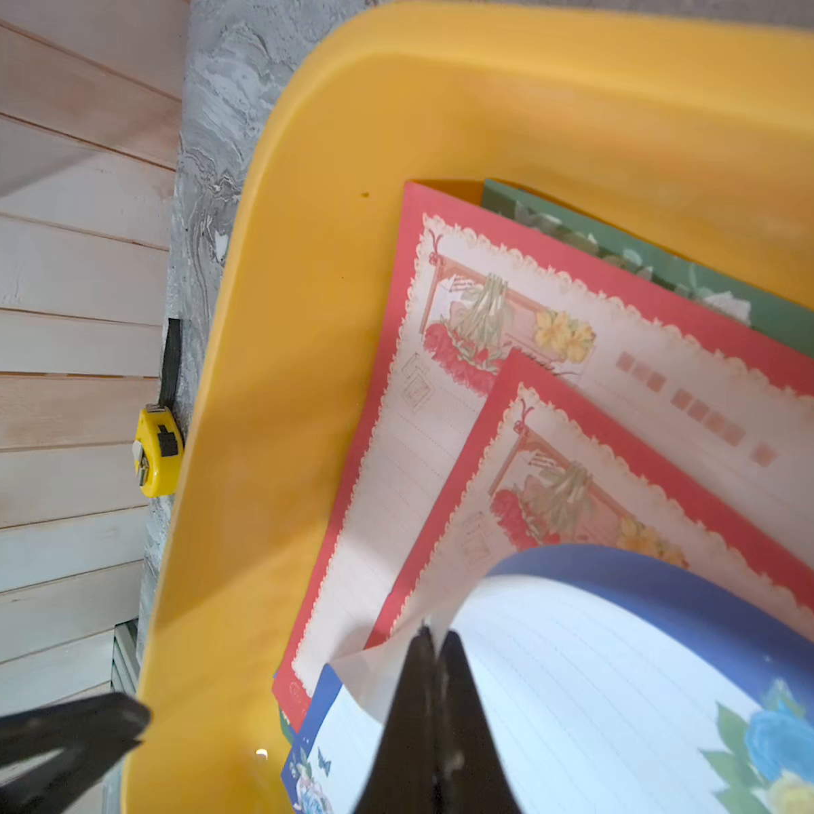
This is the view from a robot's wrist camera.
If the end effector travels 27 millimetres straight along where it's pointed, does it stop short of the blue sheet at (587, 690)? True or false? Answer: false
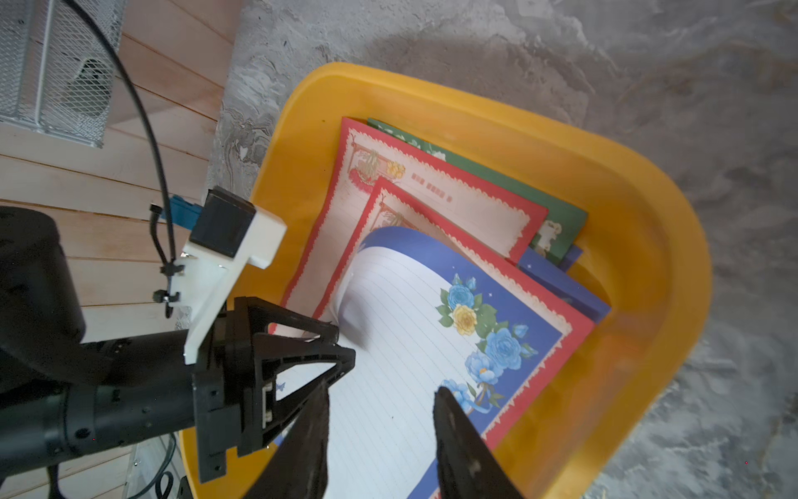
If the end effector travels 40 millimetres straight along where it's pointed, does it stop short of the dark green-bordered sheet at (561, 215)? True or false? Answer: true
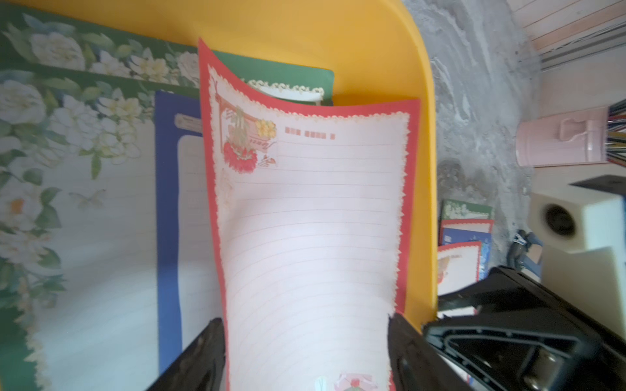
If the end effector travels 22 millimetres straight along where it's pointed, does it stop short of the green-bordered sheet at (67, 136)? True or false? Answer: true
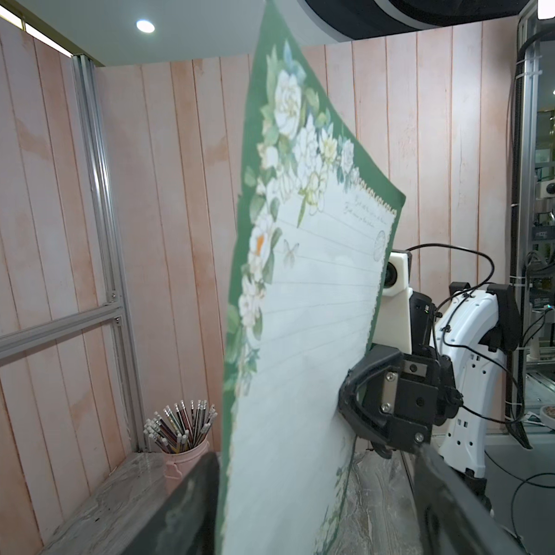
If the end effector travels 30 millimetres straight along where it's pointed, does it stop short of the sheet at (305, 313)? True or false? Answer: true
